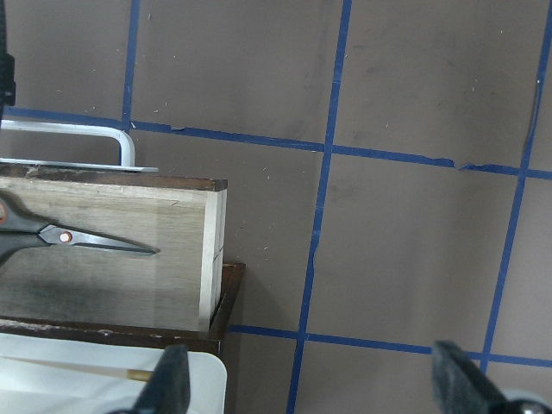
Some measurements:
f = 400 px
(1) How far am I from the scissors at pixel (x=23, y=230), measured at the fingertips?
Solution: Around 0.309 meters
